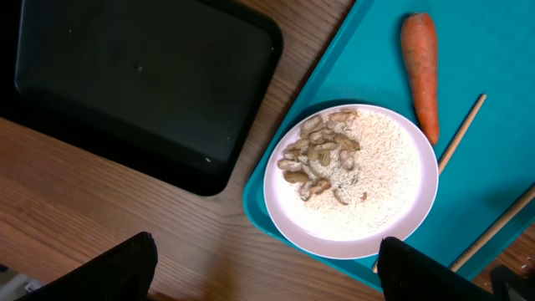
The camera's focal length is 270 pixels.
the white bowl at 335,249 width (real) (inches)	7.2
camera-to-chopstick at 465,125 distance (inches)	11.1
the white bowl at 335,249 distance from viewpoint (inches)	12.9
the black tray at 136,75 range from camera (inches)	11.2
